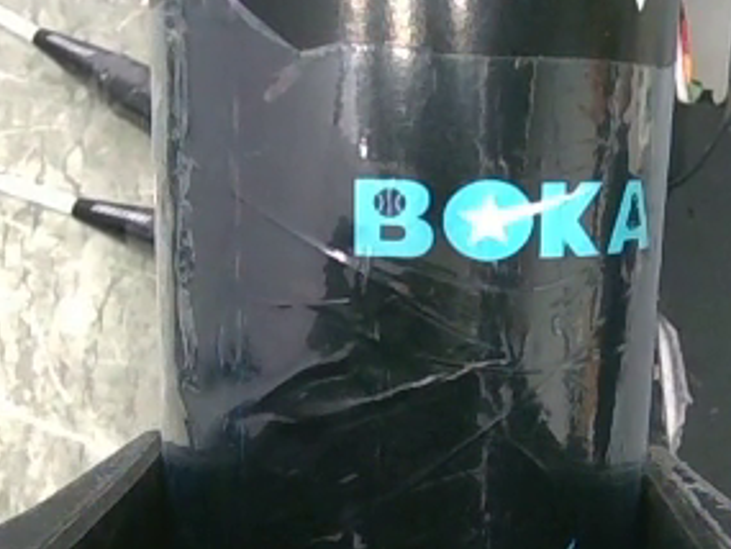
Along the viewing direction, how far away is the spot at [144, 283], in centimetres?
Roughly 42 centimetres
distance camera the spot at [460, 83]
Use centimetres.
Roughly 10 centimetres
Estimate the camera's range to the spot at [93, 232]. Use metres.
Roughly 0.44 metres
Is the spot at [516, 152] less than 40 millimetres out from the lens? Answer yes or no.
No
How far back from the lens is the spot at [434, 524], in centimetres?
Roughly 10 centimetres
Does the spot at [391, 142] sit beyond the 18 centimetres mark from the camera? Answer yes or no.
No
